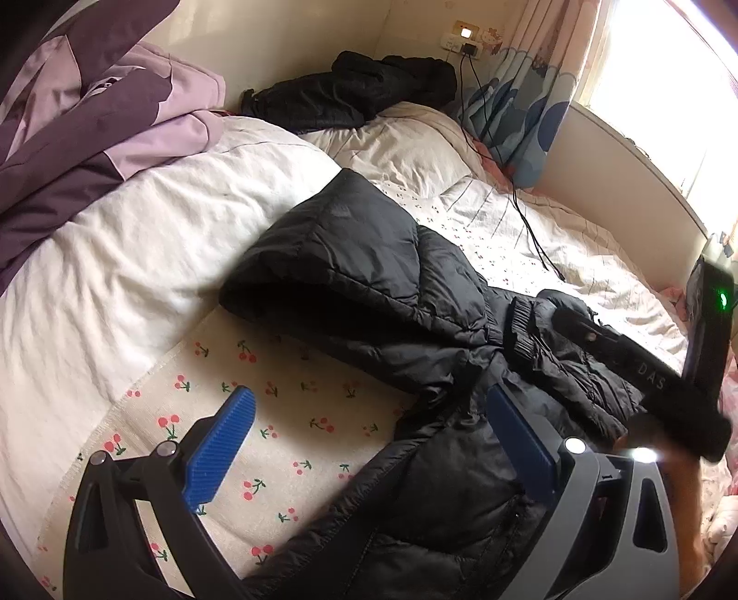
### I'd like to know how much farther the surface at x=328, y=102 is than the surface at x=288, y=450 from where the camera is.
~27.9 cm

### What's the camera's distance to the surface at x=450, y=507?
~13.4 cm

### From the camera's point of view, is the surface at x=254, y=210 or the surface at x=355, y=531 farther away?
the surface at x=254, y=210

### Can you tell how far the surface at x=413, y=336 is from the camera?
~20.2 cm

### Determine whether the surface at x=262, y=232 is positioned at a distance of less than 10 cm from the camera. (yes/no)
no

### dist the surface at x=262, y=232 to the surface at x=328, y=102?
~40.0 cm

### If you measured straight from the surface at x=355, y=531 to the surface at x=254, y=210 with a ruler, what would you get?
~26.8 cm

